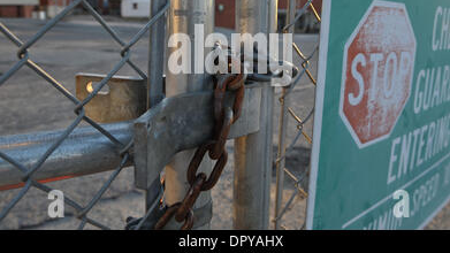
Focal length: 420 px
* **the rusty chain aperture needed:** 1.4 in
